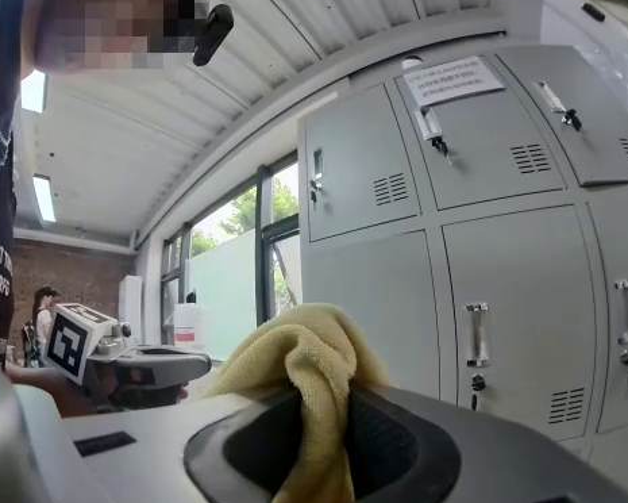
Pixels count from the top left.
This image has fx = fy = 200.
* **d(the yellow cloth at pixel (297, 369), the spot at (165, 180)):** 312.4 centimeters.
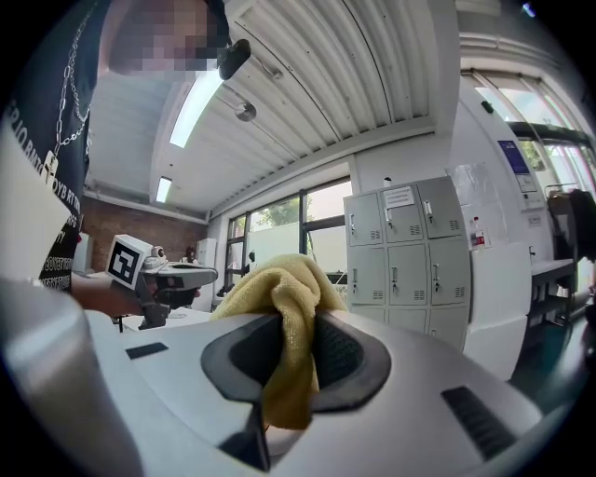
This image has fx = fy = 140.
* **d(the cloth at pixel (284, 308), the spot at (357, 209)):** 119.6 centimeters.
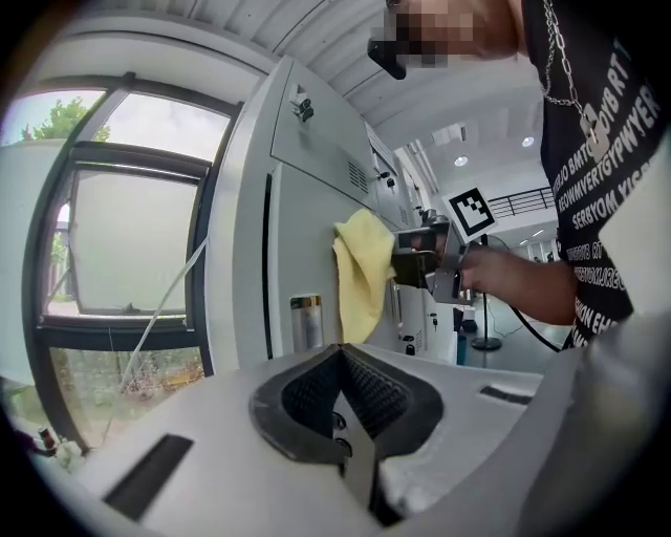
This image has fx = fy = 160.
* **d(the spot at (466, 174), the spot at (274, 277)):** 837.1 centimeters.
